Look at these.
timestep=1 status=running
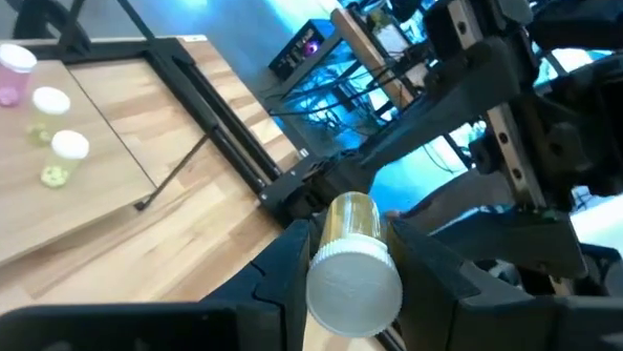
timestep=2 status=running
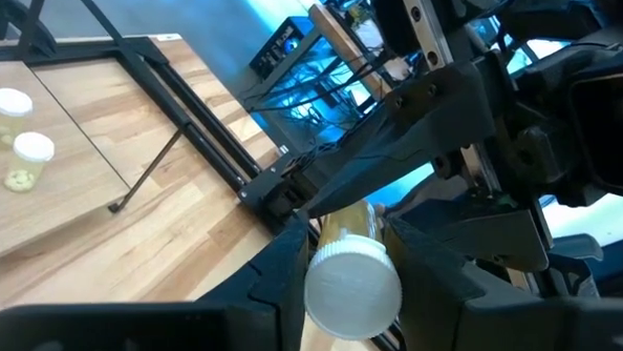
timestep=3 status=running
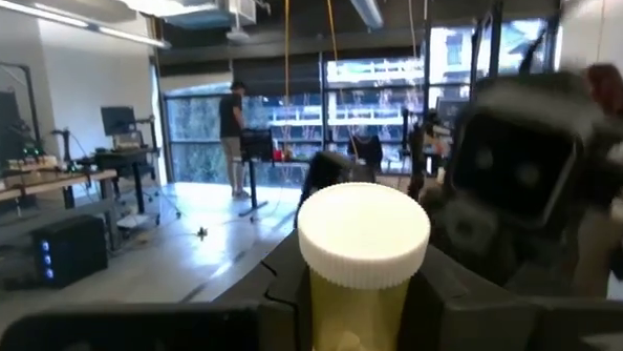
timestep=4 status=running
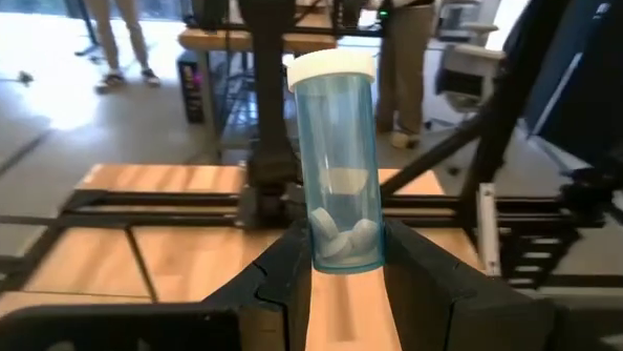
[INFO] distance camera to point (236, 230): 617 millimeters
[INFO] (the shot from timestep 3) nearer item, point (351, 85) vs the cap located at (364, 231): the cap located at (364, 231)
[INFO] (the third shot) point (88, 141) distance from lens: 4160 millimeters
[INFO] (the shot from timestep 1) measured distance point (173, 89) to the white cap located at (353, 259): 574 millimeters
